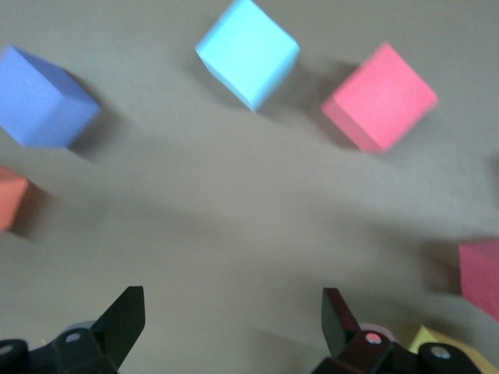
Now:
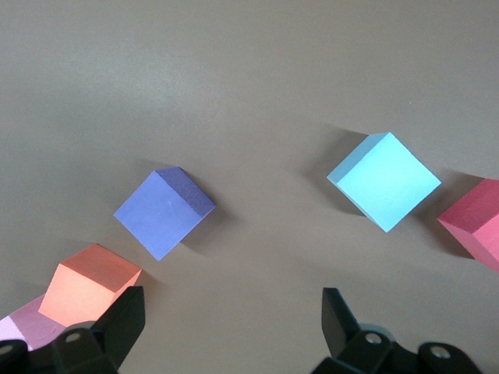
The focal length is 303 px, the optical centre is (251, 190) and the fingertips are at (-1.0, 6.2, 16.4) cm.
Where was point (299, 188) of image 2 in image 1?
[180, 82]
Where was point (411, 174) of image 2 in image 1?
[268, 39]
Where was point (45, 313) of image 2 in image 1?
out of view
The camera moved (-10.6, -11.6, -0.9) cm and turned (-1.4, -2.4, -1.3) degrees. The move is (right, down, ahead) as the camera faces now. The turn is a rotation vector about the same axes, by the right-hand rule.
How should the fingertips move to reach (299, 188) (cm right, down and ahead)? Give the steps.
Same point in image 1: (180, 82)
Lens distortion: small
Without the rotation = (180, 82) rotated by (1.4, 2.4, 1.3) degrees = (195, 73)
Shift in y = 73 - 188 = -115 px
Pixels from centre = 73 - 190 = -117 px
Depth = (focal length * move down - pixels from centre * move ahead) / shift = (303 * (-11.6) - (-117) * (-0.9)) / (-115) = (-3514.8 - 105.3) / (-115) = -3620.1 / (-115) = 31.5 cm
Right of the camera = (x - centre x) * depth / focal length = (299 - 251) * 31.5 / 303 = 5.0 cm
Down from the camera = (y - centre y) * depth / focal length = (188 - 190) * 31.5 / 303 = -0.2 cm
From the fingertips = (right, down, depth) - fingertips = (5.0, -0.2, 31.5) - (-1.0, 6.2, 16.4) = (6.0, -6.4, 15.1) cm
Is that point where the fingertips would close? no
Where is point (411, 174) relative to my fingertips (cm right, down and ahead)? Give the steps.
Same point in image 1: (268, 39)
Lens distortion: small
Without the rotation = (268, 39) rotated by (1.4, 2.4, 1.3) degrees = (285, 30)
Shift in y = 30 - 174 = -144 px
Pixels from centre = 30 - 190 = -160 px
Depth = (focal length * move down - pixels from centre * move ahead) / shift = (303 * (-11.6) - (-160) * (-0.9)) / (-144) = (-3514.8 - 144) / (-144) = -3658.8 / (-144) = 25.4 cm
Right of the camera = (x - centre x) * depth / focal length = (411 - 251) * 25.4 / 303 = 13.4 cm
Down from the camera = (y - centre y) * depth / focal length = (174 - 190) * 25.4 / 303 = -1.3 cm
From the fingertips = (right, down, depth) - fingertips = (13.4, -1.3, 25.4) - (-1.0, 6.2, 16.4) = (14.4, -7.5, 9.0) cm
Is that point where the fingertips would close? no
